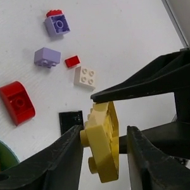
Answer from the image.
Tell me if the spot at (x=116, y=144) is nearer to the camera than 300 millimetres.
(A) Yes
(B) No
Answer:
A
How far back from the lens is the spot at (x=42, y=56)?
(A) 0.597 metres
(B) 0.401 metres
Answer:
B
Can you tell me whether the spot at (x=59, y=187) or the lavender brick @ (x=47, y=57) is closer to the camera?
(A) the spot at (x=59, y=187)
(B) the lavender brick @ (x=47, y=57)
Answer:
A
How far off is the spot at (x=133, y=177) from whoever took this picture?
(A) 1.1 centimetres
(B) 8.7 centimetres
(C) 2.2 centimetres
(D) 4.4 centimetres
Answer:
B
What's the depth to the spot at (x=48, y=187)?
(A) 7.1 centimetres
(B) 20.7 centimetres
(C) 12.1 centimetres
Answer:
A
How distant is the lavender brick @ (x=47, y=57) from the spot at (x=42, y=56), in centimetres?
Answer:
0.8 centimetres
